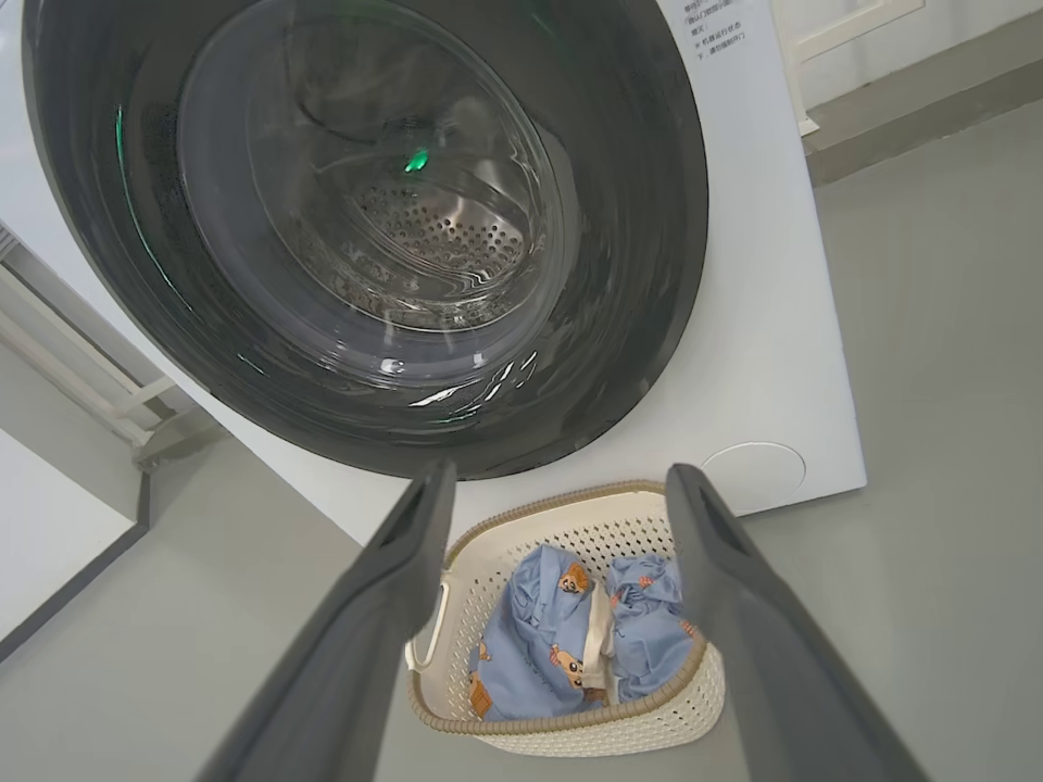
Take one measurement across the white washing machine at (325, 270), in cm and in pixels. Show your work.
True span ≈ 61.8 cm
Edges: (55, 270), (826, 270)
Span in the image = 826 − 55 = 771 px
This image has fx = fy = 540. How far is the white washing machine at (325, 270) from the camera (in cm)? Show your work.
Distance = focal length × true span / span in the image = 540 × 61.8 / 771 = 43.3 cm
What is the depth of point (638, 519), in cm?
54.0
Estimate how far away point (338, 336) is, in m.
0.484
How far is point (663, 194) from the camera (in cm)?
31.9
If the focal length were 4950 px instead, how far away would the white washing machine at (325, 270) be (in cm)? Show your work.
Distance = focal length × true span / span in the image = 4950 × 61.8 / 771 = 396.8 cm
